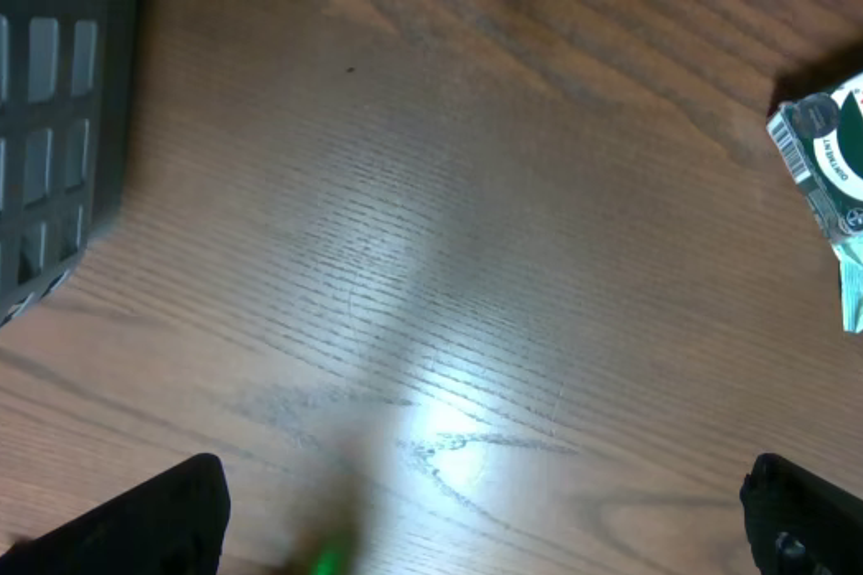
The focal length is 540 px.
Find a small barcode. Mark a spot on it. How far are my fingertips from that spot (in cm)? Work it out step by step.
Where the fingertips would meet: at (473, 487), depth: about 9.5 cm
Small barcode: at (781, 134), depth: about 23.0 cm
Forward = object depth - fingertip depth = 23.0 - 9.5 = 13.5 cm
Right of the fingertips: about 13.2 cm
Down from the fingertips: about -10.5 cm
Straight-line distance = sqrt(forward^2 + right^2 + down^2) = sqrt(13.5^2 + 13.2^2 + (-10.5)^2) = 21.6 cm
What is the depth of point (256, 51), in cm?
23.5
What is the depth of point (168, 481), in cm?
8.0
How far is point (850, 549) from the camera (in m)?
0.07
